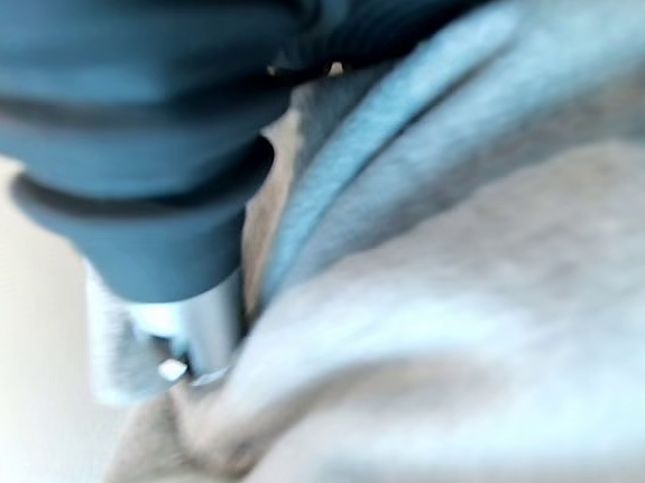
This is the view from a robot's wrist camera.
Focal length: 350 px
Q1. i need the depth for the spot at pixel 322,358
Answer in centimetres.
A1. It's 6.7 cm away.

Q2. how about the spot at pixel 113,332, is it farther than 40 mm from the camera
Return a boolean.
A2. true

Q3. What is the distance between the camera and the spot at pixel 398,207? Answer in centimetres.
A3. Depth: 7.0 cm.

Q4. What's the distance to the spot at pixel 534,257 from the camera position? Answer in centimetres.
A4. 5.9 cm, roughly.

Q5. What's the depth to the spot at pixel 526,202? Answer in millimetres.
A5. The spot at pixel 526,202 sits about 64 mm away.

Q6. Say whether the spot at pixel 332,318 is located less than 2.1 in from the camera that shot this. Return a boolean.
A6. false

